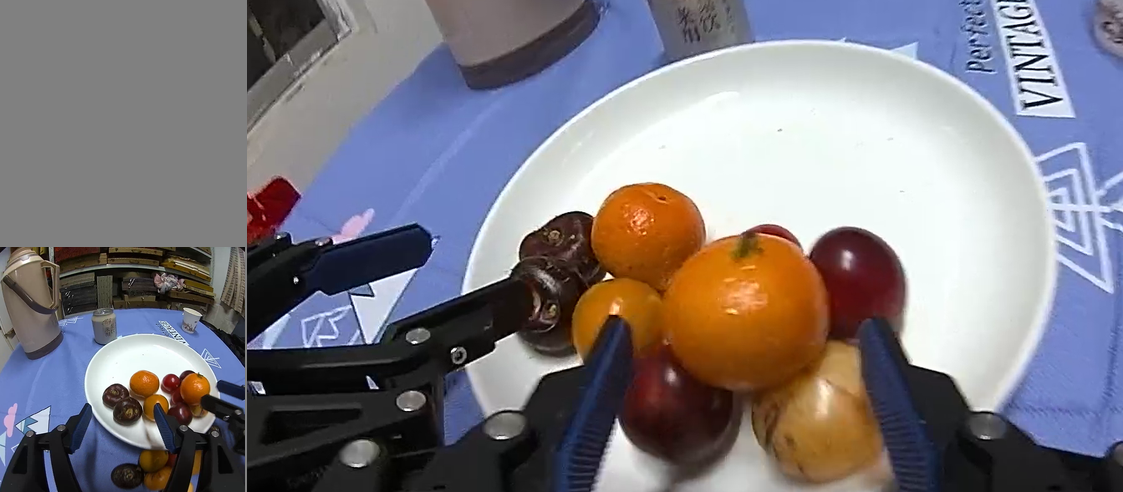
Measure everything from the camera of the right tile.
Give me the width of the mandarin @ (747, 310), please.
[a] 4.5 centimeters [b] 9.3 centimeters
[a]

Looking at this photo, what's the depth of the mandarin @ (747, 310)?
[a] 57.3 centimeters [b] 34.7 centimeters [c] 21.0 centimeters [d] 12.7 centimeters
[d]

